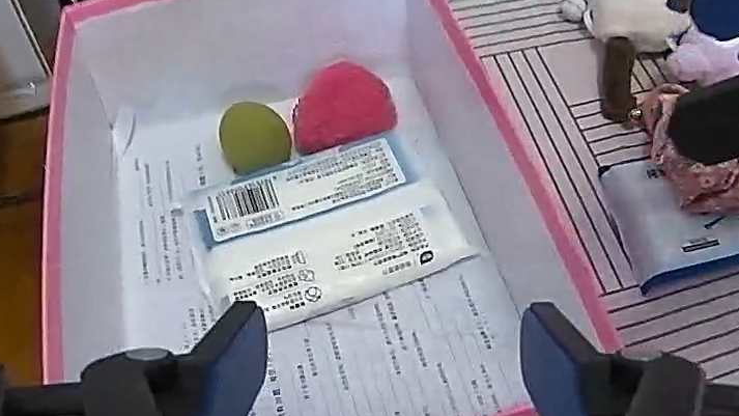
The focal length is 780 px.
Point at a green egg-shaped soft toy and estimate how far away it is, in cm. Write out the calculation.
Location: (253, 133)
Opposite edges: (219, 146), (288, 125)
Size in the image = sqrt((288 - 219)**2 + (146 - 125)**2) = 72 px
Actual size ~ 4.2 cm
Distance = focal length * actual size / size in the image = 780 * 4.2 / 72 = 45.5 cm
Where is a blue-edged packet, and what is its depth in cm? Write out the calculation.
Location: (297, 188)
Opposite edges: (200, 272), (441, 194)
Size in the image = sqrt((441 - 200)**2 + (272 - 194)**2) = 253 px
Actual size ~ 13.2 cm
Distance = focal length * actual size / size in the image = 780 * 13.2 / 253 = 40.7 cm
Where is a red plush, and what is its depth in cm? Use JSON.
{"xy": [345, 108], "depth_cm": 44.6}
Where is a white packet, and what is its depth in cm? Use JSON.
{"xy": [349, 261], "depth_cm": 38.6}
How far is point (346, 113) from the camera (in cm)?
44.5
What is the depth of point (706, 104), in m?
0.16
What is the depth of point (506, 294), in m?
0.39
